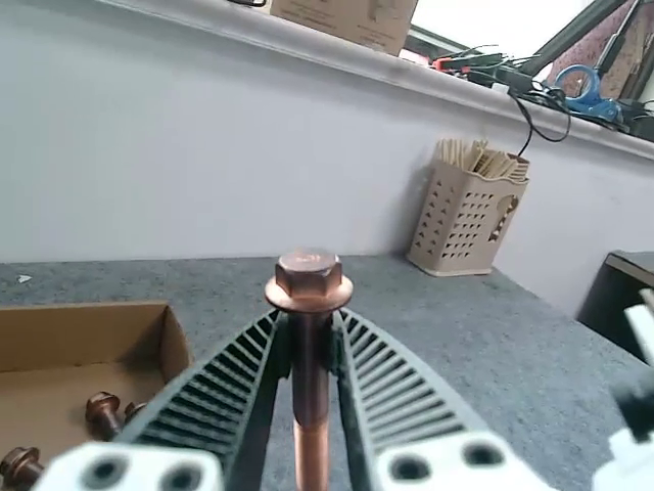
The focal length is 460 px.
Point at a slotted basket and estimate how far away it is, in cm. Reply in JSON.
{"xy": [468, 210], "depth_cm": 68.4}
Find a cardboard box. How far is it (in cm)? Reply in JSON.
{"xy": [64, 353], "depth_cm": 32.3}
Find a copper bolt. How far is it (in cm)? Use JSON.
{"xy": [310, 286], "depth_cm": 11.2}
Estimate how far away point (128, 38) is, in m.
0.405
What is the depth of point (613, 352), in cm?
61.3
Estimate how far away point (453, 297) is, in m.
0.641
